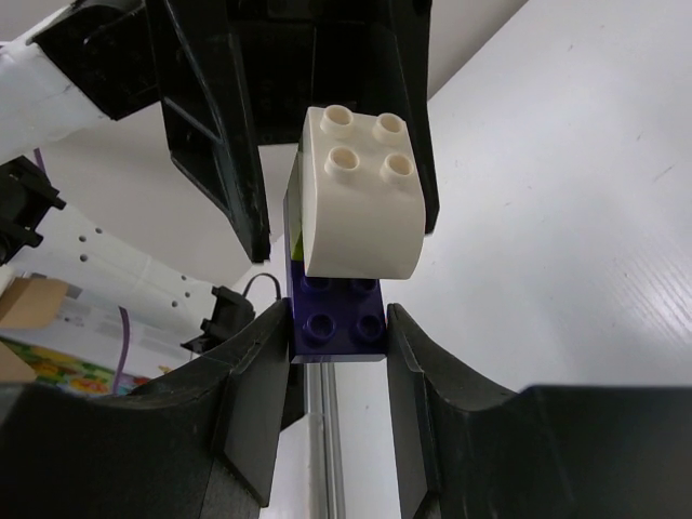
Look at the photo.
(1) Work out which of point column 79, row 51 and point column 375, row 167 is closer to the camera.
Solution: point column 375, row 167
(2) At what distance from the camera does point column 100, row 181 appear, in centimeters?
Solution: 69.9
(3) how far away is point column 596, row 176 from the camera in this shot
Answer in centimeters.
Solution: 35.9
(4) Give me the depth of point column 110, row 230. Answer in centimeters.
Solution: 76.8
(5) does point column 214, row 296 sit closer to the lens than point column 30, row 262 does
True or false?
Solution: false
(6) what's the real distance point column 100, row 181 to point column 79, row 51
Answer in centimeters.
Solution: 54.1
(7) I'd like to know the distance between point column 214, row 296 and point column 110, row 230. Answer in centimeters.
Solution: 39.7
